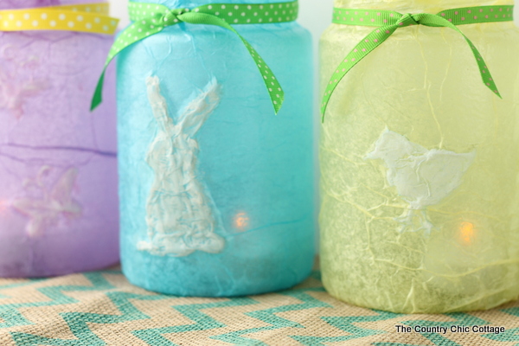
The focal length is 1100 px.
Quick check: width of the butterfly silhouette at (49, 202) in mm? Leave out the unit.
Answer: 39
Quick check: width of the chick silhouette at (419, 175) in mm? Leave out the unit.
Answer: 48
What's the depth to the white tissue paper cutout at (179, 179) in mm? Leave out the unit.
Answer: 544
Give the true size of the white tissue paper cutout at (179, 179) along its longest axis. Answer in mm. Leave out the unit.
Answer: 89
